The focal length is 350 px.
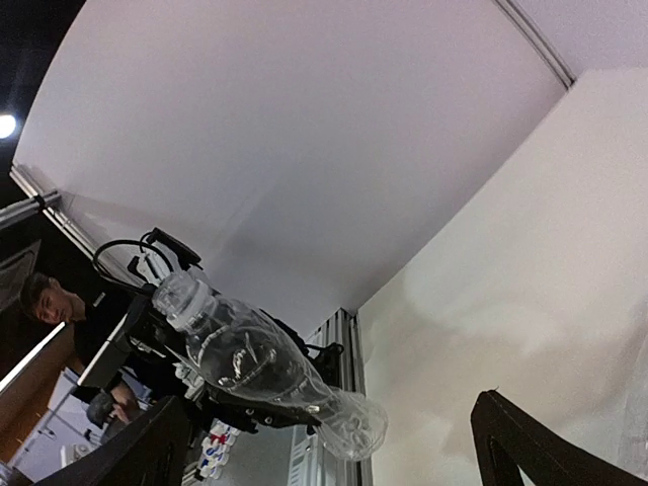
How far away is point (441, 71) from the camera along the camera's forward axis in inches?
23.26

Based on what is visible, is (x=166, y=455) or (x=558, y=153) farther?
(x=558, y=153)

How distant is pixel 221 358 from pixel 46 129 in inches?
32.89

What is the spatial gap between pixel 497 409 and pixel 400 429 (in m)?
0.344

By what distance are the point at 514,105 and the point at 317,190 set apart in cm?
45.4

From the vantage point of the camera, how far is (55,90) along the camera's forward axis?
58.6 cm

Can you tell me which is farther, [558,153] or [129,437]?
[558,153]

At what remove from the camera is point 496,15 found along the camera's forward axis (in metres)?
0.542

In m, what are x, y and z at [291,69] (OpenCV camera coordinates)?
(-0.065, -0.325, 0.594)

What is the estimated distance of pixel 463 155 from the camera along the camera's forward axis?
0.646 m

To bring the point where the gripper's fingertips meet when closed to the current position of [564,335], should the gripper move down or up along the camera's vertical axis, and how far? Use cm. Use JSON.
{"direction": "down", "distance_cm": 3.8}

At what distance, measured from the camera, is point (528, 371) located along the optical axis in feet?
0.923

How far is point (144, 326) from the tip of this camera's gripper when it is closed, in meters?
0.240

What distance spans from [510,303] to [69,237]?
0.931 m

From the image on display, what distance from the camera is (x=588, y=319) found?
0.837ft

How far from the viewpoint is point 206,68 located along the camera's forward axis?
58.9 centimetres

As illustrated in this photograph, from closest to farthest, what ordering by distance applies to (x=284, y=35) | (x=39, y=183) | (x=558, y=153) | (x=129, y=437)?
(x=129, y=437)
(x=558, y=153)
(x=284, y=35)
(x=39, y=183)

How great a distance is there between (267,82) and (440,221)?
0.445 meters

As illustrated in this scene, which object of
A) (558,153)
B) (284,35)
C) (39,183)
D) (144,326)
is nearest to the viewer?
(144,326)

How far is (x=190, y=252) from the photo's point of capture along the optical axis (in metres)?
0.600

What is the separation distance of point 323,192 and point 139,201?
1.334 feet

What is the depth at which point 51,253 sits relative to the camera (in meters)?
0.778

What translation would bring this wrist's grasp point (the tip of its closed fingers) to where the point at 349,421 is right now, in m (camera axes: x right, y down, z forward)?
(0.015, 0.070, 0.121)

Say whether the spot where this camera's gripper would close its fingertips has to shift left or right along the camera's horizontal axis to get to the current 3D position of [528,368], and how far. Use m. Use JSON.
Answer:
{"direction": "right", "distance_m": 0.197}

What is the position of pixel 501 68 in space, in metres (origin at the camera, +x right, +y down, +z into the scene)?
(0.359, -0.354, 0.581)

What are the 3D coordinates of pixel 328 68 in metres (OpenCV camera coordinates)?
(0.005, -0.326, 0.594)

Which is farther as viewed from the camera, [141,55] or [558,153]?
[141,55]
